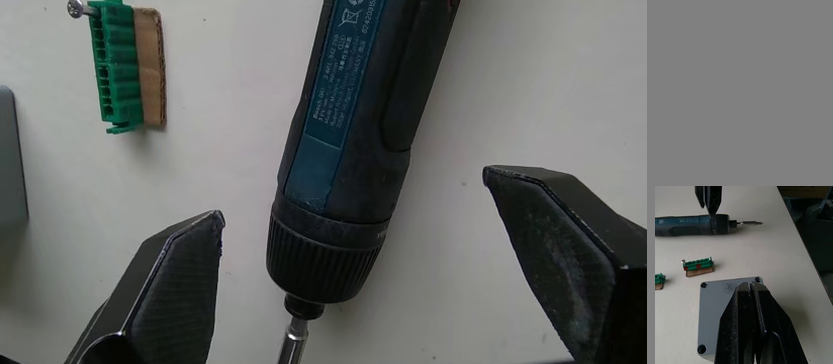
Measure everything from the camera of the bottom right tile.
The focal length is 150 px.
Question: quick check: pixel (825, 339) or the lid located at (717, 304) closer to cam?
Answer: That would be the lid located at (717, 304).

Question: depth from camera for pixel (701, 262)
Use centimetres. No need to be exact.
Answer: The camera is 23 centimetres from pixel (701, 262).

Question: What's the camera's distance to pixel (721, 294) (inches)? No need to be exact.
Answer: 6 inches.

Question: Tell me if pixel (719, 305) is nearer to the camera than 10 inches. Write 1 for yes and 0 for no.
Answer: 1

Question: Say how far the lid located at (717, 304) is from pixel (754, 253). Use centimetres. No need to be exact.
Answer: I'd say 15 centimetres.

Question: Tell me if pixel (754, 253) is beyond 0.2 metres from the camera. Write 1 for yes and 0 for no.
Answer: 1

